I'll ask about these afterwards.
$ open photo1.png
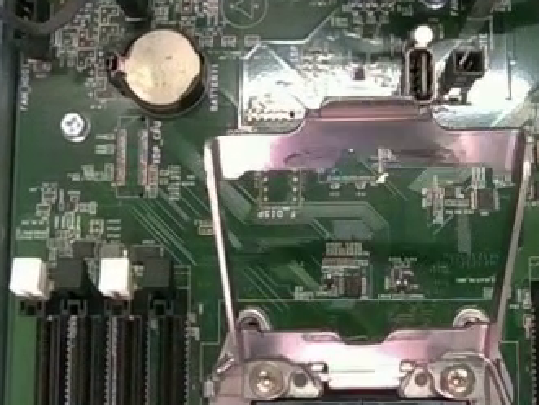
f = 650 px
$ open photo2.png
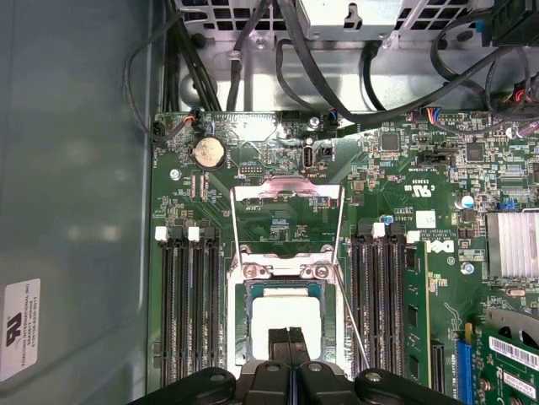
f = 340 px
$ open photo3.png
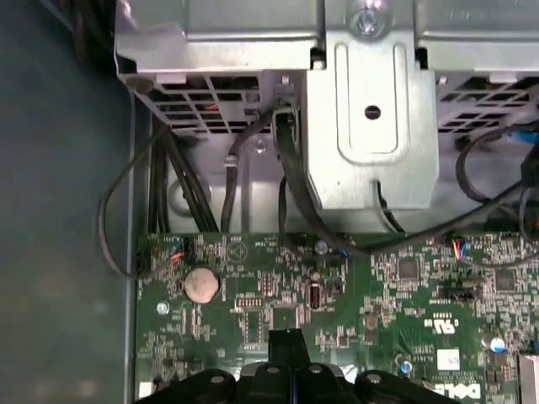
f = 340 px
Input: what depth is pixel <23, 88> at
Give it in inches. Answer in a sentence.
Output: The image puts pixel <23, 88> at a depth of 4.5 in.
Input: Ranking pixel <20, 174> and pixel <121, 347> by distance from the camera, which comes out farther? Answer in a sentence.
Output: Given pixel <20, 174> and pixel <121, 347>, the farther one from the lens is pixel <121, 347>.
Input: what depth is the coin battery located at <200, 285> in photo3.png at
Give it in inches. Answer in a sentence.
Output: Looking through the camera, the coin battery located at <200, 285> in photo3.png is about 7.6 in away.
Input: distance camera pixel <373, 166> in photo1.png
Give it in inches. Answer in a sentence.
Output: Pixel <373, 166> in photo1.png is at a depth of 6.6 in.
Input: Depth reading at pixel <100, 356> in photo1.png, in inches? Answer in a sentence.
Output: Pixel <100, 356> in photo1.png sits 6.3 in from the camera.
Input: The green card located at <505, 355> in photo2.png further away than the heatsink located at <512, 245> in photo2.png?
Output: no
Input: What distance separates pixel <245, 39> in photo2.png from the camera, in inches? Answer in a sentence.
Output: In camera coordinates, pixel <245, 39> in photo2.png has a depth of 9.6 in.
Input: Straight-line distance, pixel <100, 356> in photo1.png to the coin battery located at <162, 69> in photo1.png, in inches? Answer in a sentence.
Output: A string stretched from pixel <100, 356> in photo1.png to the coin battery located at <162, 69> in photo1.png would measure 2.9 in.
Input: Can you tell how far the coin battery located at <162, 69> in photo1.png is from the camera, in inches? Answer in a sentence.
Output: The coin battery located at <162, 69> in photo1.png sits 6.7 in from the camera.
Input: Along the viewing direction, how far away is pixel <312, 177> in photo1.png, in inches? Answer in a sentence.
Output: From the lens, pixel <312, 177> in photo1.png is about 6.6 in away.
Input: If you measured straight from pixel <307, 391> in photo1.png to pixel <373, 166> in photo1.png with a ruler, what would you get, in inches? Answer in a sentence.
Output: The straight-line distance between pixel <307, 391> in photo1.png and pixel <373, 166> in photo1.png is 2.3 in.
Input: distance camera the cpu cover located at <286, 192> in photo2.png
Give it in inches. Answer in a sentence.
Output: The cpu cover located at <286, 192> in photo2.png sits 8.8 in from the camera.
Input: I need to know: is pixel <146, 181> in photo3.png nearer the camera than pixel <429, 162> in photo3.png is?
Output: no
